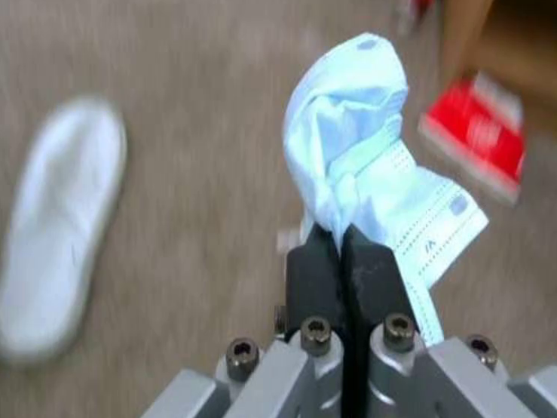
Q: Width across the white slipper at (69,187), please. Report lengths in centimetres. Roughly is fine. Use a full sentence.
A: The real width of the white slipper at (69,187) is roughly 10 cm.
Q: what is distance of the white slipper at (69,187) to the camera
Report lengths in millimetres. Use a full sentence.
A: Along the camera's viewing axis, the white slipper at (69,187) is 432 mm out.
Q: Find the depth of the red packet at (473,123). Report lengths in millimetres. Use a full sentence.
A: The depth of the red packet at (473,123) is 597 mm.
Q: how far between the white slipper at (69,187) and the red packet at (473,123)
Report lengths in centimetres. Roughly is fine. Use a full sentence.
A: Between the white slipper at (69,187) and the red packet at (473,123), the distance is 59 cm.
